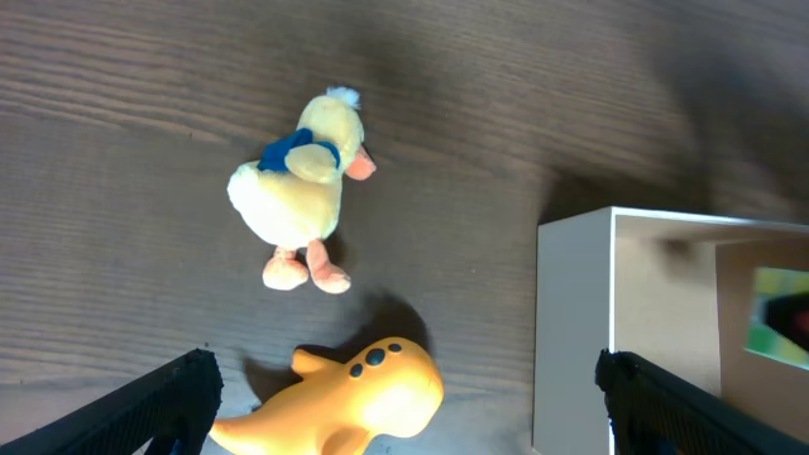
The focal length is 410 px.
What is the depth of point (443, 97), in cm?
36.1
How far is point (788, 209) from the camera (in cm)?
41.2
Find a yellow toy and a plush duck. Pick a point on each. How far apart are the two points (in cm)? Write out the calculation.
Yellow toy: at (363, 398), depth ≈ 26.1 cm
Plush duck: at (285, 187), depth ≈ 26.6 cm
Difference in the image plane ≈ 14.4 cm
Depth difference = 26.6 − 26.1 = 0.5 cm
Straight-line distance = √(difference in the image plane² + depth difference²) = √(14.4² + 0.5²) = 14.4 cm
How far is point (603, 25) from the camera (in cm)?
39.9
